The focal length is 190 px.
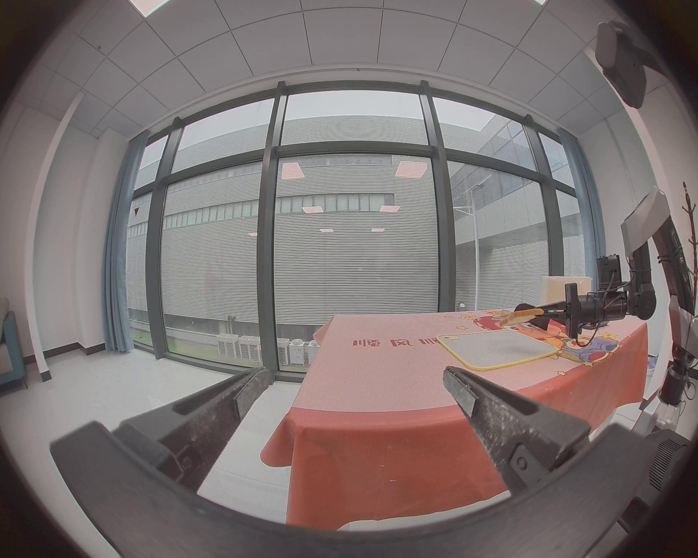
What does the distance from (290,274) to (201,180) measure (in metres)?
1.403

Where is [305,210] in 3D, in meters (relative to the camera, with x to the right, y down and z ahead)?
(-0.363, -0.562, 1.522)

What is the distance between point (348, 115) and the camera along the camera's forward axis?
1483mm

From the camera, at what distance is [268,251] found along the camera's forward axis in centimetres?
146.6

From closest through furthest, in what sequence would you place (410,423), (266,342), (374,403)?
(410,423), (374,403), (266,342)

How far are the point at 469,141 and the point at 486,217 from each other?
0.799 meters

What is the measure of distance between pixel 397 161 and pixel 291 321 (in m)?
1.679

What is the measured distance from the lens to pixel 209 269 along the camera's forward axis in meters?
1.518

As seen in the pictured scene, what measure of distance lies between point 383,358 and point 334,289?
1.187 meters

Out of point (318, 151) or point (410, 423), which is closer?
point (410, 423)

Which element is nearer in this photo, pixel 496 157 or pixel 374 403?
pixel 374 403

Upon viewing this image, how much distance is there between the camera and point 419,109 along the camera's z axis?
1458mm

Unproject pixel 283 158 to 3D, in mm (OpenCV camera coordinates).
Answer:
(-598, -1090, 1509)

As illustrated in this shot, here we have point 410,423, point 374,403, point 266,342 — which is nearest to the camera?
point 410,423

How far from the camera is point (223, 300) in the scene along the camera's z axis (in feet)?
4.979

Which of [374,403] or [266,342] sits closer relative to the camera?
[374,403]

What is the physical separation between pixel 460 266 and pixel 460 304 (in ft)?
1.070

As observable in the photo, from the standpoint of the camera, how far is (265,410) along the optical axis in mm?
1134

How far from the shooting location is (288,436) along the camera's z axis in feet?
0.569

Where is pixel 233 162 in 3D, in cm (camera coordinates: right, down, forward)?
(-108.2, -107.2, 144.1)

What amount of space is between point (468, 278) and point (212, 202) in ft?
8.014

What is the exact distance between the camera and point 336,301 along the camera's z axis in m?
1.532

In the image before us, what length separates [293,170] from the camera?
1511 millimetres
